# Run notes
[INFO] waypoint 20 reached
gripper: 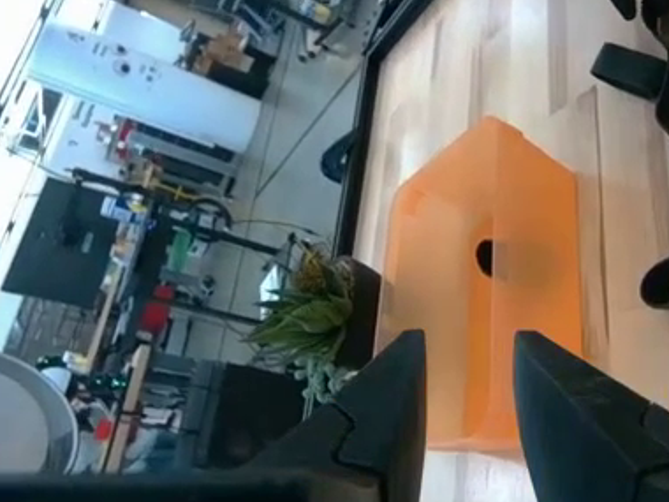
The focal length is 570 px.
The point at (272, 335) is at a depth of 0.44 metres.
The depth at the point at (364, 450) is 0.06 metres.
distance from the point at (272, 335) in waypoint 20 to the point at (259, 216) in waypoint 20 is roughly 3.95 metres
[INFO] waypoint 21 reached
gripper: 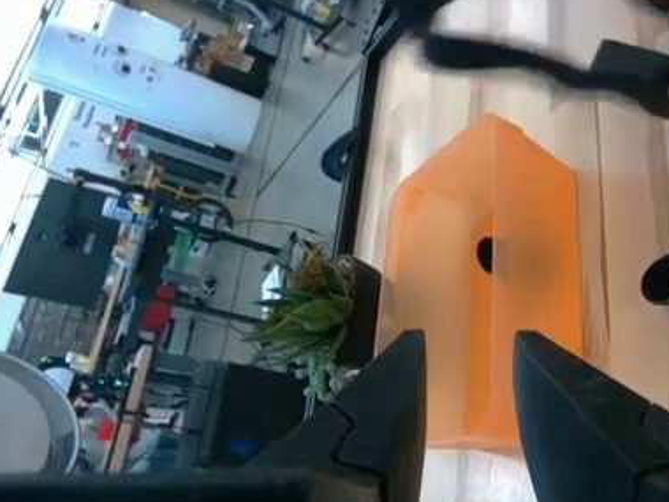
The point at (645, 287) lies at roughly 0.24 metres from the camera.
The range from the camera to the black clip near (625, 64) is 0.30 metres.
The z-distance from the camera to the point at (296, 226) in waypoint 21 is 3.76 metres.
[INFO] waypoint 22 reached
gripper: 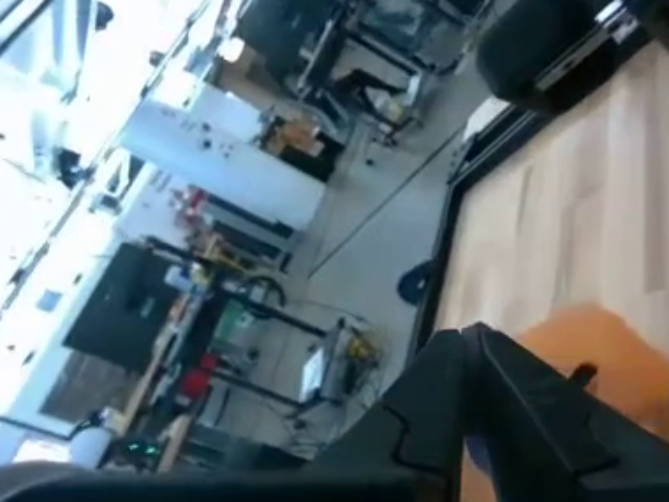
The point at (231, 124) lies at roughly 4.72 metres from the camera.
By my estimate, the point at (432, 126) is 4.00 metres from the camera.
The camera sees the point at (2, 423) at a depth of 3.81 metres.
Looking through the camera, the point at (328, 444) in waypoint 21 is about 0.06 metres away.
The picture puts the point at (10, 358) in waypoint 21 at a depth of 0.39 metres.
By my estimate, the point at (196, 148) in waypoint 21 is 4.65 metres from the camera.
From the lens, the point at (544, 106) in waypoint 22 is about 0.22 metres away.
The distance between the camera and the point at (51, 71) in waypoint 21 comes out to 4.27 metres.
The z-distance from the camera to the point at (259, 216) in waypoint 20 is 4.35 metres.
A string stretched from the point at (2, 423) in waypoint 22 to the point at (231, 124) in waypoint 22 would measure 2.57 metres.
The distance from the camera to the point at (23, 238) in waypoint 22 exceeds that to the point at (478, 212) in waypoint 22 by 3.64 metres.
